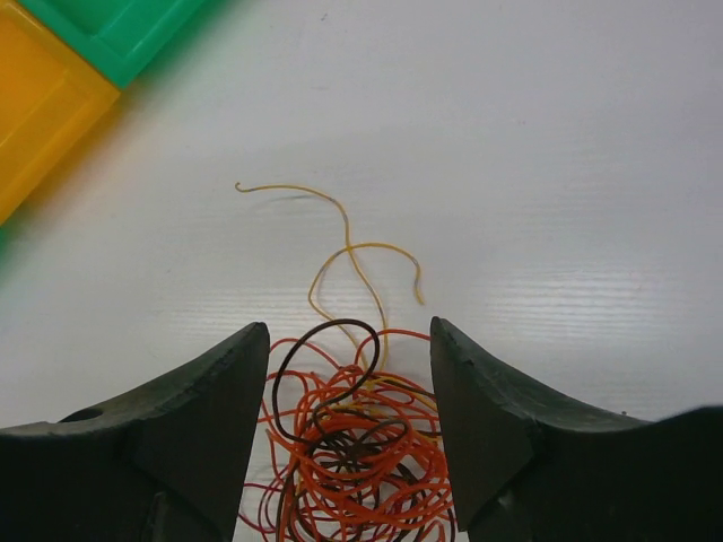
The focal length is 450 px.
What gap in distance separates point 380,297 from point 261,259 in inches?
2.99

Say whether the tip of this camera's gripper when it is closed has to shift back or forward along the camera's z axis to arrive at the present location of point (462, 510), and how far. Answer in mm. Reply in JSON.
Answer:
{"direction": "back", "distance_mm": 44}

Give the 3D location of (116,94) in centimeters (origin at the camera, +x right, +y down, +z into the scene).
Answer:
(-15.4, -11.3, 27.6)

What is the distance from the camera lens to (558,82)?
25.0 cm

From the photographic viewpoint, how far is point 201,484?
0.09 m

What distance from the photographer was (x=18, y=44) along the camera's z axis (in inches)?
12.91

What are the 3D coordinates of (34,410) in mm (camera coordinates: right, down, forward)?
(-211, 87, 282)

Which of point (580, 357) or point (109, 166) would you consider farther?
point (109, 166)

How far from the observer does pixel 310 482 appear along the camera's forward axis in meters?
0.19

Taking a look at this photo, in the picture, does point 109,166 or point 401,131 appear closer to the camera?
point 401,131

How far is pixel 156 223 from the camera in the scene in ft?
0.94

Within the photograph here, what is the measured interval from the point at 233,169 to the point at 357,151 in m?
0.08

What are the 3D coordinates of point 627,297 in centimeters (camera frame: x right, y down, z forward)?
(13.5, 1.2, 22.6)

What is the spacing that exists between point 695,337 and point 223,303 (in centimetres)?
25.4

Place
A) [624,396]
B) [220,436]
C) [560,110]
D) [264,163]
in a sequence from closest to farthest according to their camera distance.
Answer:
1. [220,436]
2. [624,396]
3. [560,110]
4. [264,163]

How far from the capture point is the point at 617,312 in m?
0.23

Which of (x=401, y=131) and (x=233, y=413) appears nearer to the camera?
(x=233, y=413)

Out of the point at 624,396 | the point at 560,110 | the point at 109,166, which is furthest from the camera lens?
the point at 109,166

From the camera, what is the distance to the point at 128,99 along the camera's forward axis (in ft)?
1.01

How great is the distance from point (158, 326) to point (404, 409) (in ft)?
0.52

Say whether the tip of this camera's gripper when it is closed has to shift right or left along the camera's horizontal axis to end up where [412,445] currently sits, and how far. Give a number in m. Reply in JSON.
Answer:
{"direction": "right", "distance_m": 0.027}

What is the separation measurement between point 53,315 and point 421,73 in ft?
0.93

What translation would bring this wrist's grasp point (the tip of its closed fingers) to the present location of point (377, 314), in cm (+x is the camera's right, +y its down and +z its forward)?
(1.3, 0.3, 10.0)

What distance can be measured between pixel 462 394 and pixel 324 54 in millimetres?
250

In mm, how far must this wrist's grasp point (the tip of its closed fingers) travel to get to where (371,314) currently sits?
101

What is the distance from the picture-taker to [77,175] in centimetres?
30.5

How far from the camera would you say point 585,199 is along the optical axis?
0.24 meters
